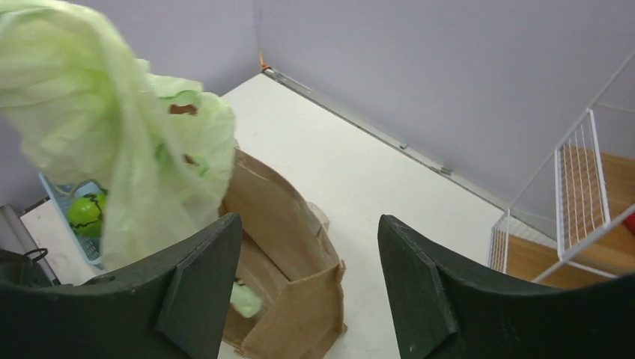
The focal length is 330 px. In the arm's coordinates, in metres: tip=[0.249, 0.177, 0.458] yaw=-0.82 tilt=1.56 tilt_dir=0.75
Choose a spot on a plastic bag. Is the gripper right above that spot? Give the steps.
Plastic bag: at (112, 126)
Where the gripper would land: below the picture
Error right in the picture ≈ -0.100 m
Error up in the picture ≈ 0.045 m
Picture right, in the arm's axes = (cos(yaw), sin(yaw)) = (cos(-0.82), sin(-0.82)) = (0.682, -0.731)
Picture up, in the arm's axes = (-sin(yaw), cos(yaw)) = (0.731, 0.682)
Move = error right × picture right + error up × picture up = -0.100 × (0.682, -0.731) + 0.045 × (0.731, 0.682) = (-0.035, 0.104) m
Target = tip + move = (0.249, 0.177) + (-0.035, 0.104) = (0.214, 0.281) m
Distance to move = √((-0.035)² + 0.104²) = 0.110 m
Lined up (within 0.02 m)? 0.110 ≥ 0.02, so no
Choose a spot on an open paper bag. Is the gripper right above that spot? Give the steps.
Open paper bag: at (284, 254)
Where the gripper would land: below the picture
Error right in the picture ≈ -0.058 m
Error up in the picture ≈ 0.181 m
Picture right, in the arm's axes = (cos(yaw), sin(yaw)) = (cos(-0.82), sin(-0.82)) = (0.682, -0.731)
Picture up, in the arm's axes = (-sin(yaw), cos(yaw)) = (0.731, 0.682)
Move = error right × picture right + error up × picture up = -0.058 × (0.682, -0.731) + 0.181 × (0.731, 0.682) = (0.093, 0.166) m
Target = tip + move = (0.249, 0.177) + (0.093, 0.166) = (0.342, 0.343) m
Distance to move = √(0.093² + 0.166²) = 0.190 m
Lined up (within 0.02 m)? 0.190 ≥ 0.02, so no
